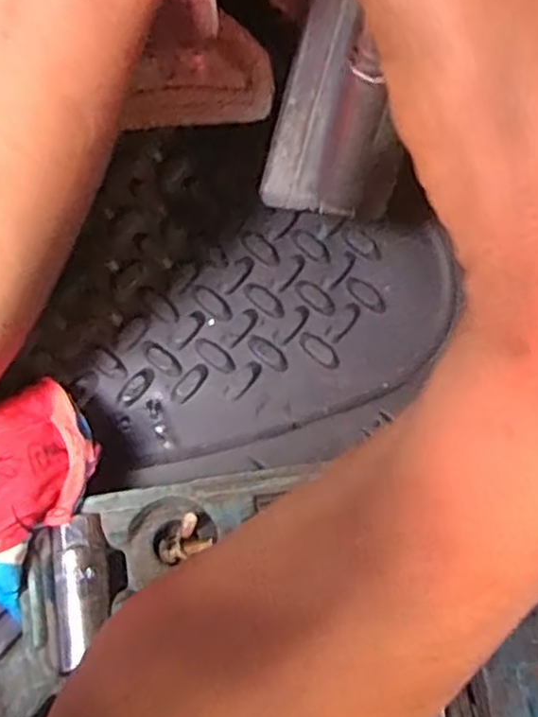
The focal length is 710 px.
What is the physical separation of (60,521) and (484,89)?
0.258 m

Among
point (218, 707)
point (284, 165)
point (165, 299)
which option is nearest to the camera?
point (218, 707)

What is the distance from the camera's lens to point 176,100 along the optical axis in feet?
0.978

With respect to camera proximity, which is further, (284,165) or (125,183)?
(125,183)

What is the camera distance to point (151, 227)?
0.381 metres

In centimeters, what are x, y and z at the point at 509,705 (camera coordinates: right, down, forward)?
(9.6, 13.8, 25.8)

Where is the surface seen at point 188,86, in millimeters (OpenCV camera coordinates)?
(-29, -100, 296)

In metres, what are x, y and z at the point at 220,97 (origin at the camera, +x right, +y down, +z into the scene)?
(-0.017, -0.098, 0.300)

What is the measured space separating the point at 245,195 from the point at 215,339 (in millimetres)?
76

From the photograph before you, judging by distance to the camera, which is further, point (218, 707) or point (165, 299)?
point (165, 299)

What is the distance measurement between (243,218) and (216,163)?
0.030 meters

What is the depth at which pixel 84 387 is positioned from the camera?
1.197 ft

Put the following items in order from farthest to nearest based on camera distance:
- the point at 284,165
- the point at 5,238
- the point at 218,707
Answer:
the point at 284,165 > the point at 5,238 > the point at 218,707

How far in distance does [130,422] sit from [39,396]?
4.2cm

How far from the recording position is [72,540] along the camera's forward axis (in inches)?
11.81

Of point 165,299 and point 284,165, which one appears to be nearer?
point 284,165

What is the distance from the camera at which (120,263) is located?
0.378 metres

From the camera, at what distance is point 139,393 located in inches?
14.31

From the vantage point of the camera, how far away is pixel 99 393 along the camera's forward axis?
364mm

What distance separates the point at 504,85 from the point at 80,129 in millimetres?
157

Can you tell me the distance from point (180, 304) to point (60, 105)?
0.530 feet

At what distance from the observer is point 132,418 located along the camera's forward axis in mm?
360

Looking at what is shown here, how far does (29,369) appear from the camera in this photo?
1.215 ft
